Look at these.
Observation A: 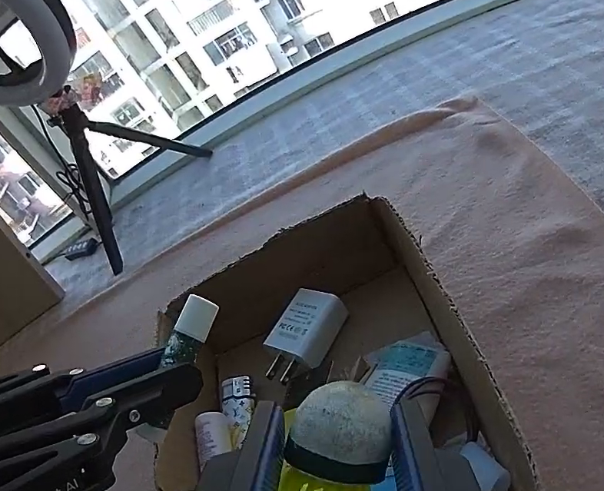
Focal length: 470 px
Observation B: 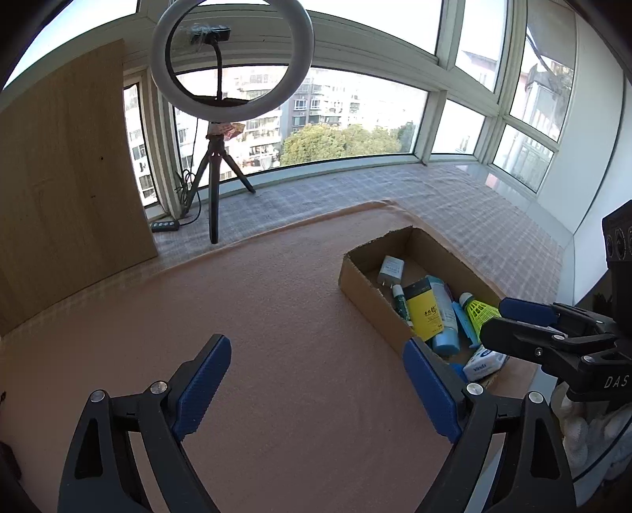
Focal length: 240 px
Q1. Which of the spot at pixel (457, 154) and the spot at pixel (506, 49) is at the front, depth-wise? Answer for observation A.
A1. the spot at pixel (457, 154)

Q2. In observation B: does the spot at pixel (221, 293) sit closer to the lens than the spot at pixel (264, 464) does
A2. no

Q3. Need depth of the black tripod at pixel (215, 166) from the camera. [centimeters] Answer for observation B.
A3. about 38.2 cm

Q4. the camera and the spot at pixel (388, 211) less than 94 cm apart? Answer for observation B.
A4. yes

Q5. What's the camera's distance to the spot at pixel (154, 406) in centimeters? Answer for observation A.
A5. about 18.3 cm

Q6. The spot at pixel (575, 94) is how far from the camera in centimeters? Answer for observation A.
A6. about 36.3 cm

